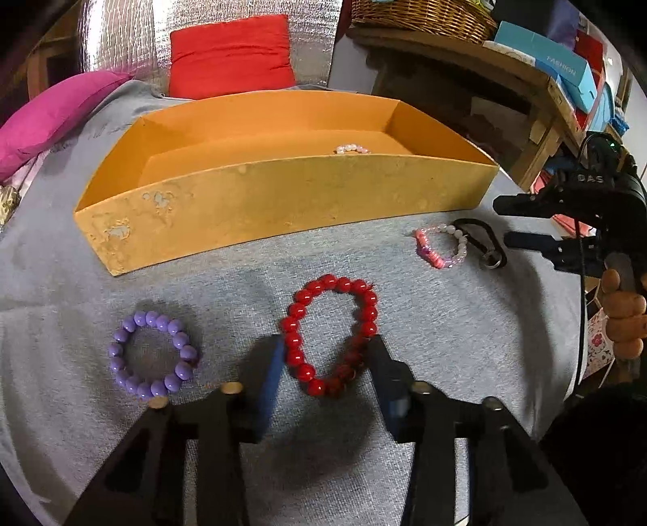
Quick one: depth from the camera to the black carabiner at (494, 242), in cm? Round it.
21 centimetres
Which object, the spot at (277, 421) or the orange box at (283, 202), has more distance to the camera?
the orange box at (283, 202)
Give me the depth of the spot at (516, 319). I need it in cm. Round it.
16 centimetres
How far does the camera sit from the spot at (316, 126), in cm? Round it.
30 centimetres
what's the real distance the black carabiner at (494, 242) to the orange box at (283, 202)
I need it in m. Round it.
0.21 metres
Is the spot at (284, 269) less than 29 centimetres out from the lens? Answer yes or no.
yes
